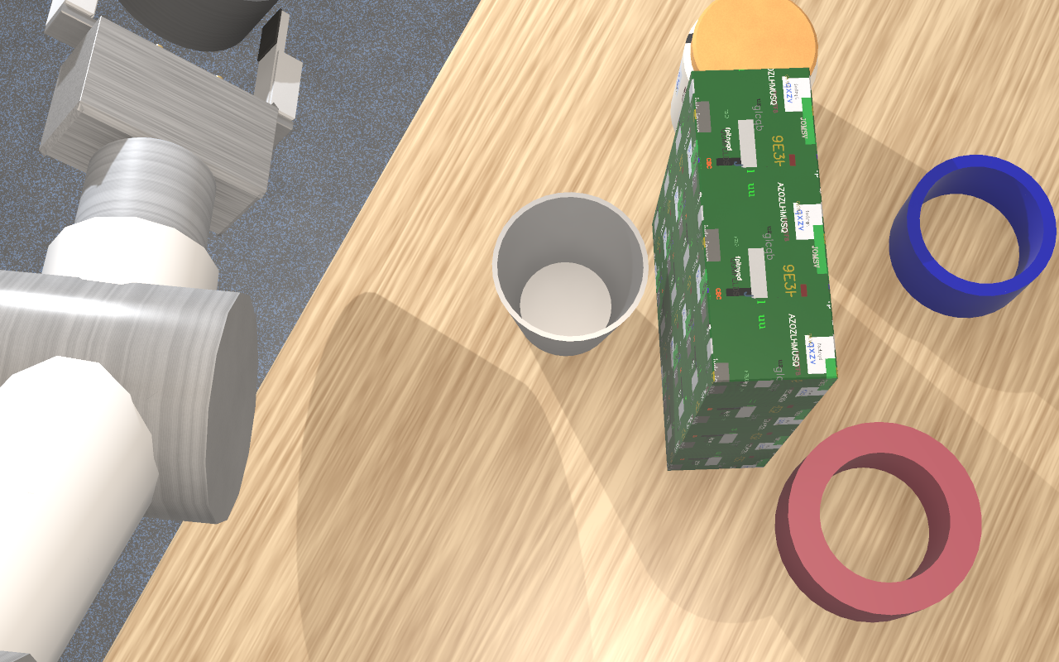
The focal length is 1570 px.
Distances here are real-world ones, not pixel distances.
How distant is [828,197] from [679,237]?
0.194 metres

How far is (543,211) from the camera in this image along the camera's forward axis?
0.933 metres

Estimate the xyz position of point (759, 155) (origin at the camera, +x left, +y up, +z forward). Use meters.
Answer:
(-0.113, 0.087, 0.776)

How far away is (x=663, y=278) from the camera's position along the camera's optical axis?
0.953 metres

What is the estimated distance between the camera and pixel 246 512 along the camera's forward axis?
95.7 cm

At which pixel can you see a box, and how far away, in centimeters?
(741, 270), 75.9 centimeters

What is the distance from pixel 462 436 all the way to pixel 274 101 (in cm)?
25.4

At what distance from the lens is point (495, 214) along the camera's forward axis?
101.0 centimetres

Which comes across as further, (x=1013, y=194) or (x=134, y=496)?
(x=1013, y=194)

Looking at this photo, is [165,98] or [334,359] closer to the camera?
[165,98]

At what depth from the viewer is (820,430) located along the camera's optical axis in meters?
0.975

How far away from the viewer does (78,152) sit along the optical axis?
29.58 inches

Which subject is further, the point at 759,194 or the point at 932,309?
the point at 932,309

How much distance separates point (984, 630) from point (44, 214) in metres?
1.321

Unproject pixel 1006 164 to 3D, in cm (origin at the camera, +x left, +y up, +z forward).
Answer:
(-29.6, 10.3, 97.2)

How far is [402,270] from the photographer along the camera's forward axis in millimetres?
1000

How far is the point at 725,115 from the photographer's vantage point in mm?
781

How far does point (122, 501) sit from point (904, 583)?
480 mm
